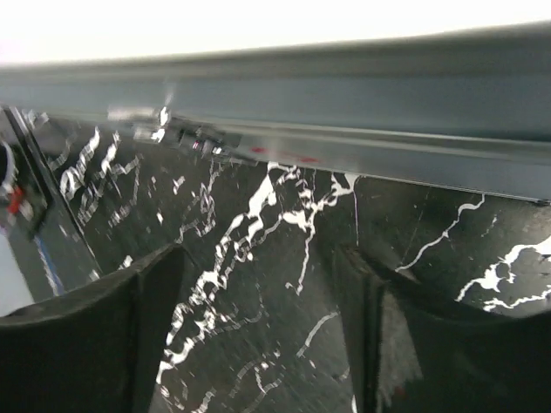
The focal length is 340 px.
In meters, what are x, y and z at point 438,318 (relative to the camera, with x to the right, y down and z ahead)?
(0.031, 0.021, 0.064)

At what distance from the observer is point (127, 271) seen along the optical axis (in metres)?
0.10

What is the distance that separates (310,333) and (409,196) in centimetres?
10.1

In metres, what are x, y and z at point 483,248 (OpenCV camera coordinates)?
(0.101, 0.021, 0.165)

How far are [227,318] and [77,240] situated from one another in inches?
8.45

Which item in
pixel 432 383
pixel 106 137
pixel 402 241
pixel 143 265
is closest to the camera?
pixel 432 383

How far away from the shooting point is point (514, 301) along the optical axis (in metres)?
0.16

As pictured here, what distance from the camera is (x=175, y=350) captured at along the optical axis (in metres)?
0.27

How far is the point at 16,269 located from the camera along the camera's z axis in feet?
1.42

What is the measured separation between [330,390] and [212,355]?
9.4 cm

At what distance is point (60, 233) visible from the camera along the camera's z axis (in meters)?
0.38

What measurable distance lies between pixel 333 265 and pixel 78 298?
0.488 feet

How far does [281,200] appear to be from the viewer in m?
0.23

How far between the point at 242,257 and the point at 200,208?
2.14 inches

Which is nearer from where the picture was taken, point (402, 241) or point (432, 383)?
point (432, 383)

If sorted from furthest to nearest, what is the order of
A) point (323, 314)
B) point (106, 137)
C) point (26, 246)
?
point (26, 246) > point (106, 137) > point (323, 314)

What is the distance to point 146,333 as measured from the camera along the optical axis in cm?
10.7

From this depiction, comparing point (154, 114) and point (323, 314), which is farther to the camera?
point (323, 314)

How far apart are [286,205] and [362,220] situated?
0.05 meters

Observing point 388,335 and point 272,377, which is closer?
point 388,335

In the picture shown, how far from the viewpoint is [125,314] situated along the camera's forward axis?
9.1cm

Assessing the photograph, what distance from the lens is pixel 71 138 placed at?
1.231 feet

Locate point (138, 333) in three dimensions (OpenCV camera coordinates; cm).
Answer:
(-4.0, 3.7, 9.9)
